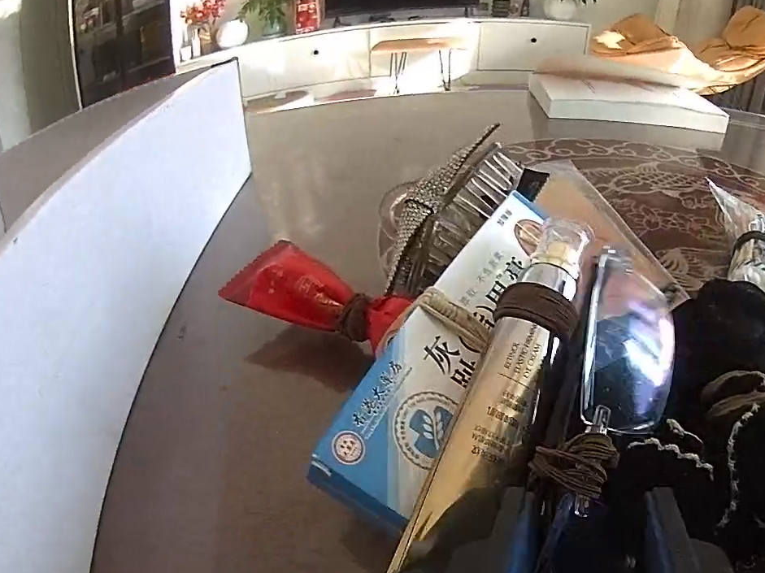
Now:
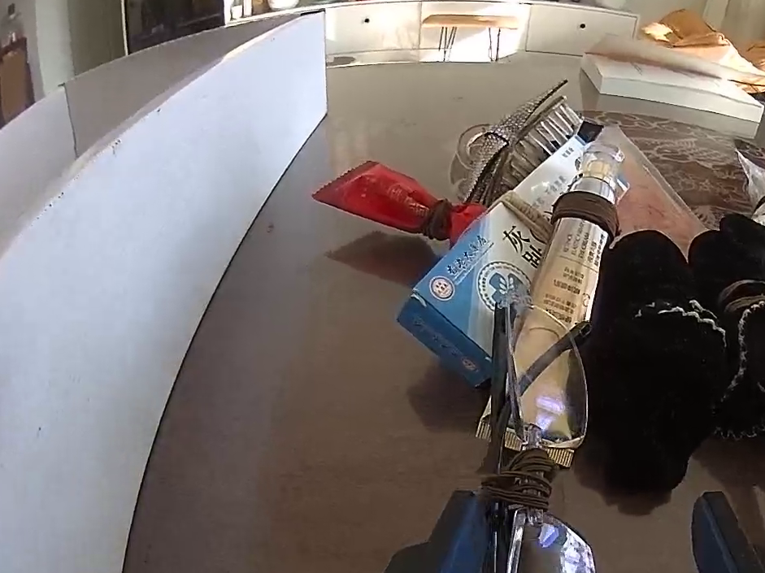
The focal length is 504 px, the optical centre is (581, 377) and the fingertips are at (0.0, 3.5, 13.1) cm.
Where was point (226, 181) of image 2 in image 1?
[123, 288]
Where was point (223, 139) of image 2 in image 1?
[118, 236]
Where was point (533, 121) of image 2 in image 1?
[461, 179]
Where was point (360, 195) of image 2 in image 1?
[268, 291]
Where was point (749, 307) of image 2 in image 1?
[741, 417]
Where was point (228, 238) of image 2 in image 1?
[135, 356]
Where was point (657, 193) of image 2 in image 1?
[617, 242]
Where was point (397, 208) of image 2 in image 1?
[308, 306]
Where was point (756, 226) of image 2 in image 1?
[743, 288]
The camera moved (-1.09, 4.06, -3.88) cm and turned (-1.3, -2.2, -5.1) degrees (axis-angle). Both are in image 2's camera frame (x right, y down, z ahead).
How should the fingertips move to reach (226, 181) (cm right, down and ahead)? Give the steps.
In image 1: (123, 288)
Lens distortion: too large to triangulate
Depth ≈ 19.7 cm
Right of the camera ≈ -18.3 cm
Down from the camera ≈ -10.1 cm
Offset = (right, down, depth) - fingertips = (-18.3, -10.1, 19.7) - (0.0, 3.5, 13.1) = (-18.3, -13.6, 6.6) cm
Would closing now pinch that exact spot? no
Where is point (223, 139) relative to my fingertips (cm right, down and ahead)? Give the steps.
In image 1: (118, 236)
Lens distortion: too large to triangulate
Depth ≈ 18.5 cm
Right of the camera ≈ -18.1 cm
Down from the camera ≈ -12.0 cm
Offset = (right, down, depth) - fingertips = (-18.1, -12.0, 18.5) - (0.0, 3.5, 13.1) = (-18.1, -15.5, 5.4) cm
Would closing now pinch that exact spot? no
